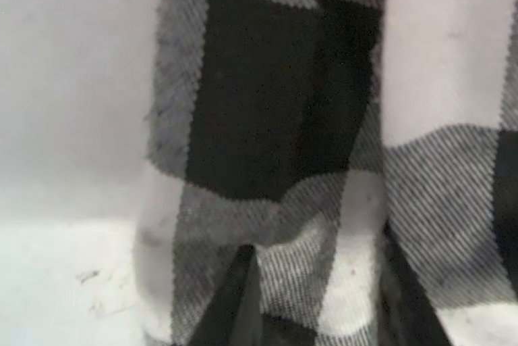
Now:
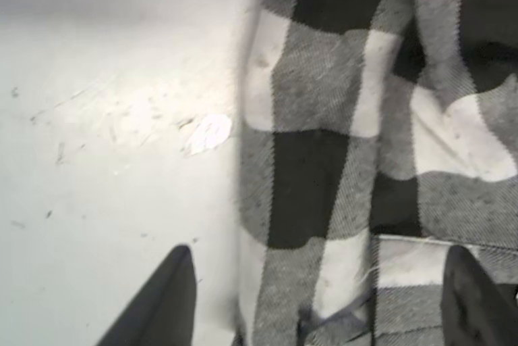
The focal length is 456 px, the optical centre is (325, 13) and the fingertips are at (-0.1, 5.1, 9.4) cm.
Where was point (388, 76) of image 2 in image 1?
[379, 243]
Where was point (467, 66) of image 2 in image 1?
[502, 256]
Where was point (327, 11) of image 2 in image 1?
[245, 168]
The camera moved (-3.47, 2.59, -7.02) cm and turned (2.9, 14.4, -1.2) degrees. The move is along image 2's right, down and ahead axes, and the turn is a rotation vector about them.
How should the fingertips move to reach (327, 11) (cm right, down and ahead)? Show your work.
Same point in image 1: (245, 168)
Lens distortion: small
With the camera's turn undone = (245, 168) rotated by (-2.9, -14.4, 1.2) degrees = (112, 205)
Disparity in x = 112 - 327 = -215 px
Pixels from centre = 112 - 325 = -213 px
Depth = (focal length * move right - pixels from centre * move ahead) / disparity = (456 * (-3.47) - (-213) * (-7.02)) / (-215) = (-1582.32 - 1495.26) / (-215) = -3077.58 / (-215) = 14.3 cm
Right of the camera = (x - centre x) * depth / focal length = (327 - 325) * 14.3 / 456 = 0.1 cm
Down from the camera = (y - centre y) * depth / focal length = (11 - 13) * 14.3 / 456 = -0.1 cm
From the fingertips = (right, down, depth) - fingertips = (0.1, -0.1, 14.3) - (-0.1, 5.1, 9.4) = (0.2, -5.2, 4.9) cm
Would the fingertips close on that exact spot? no
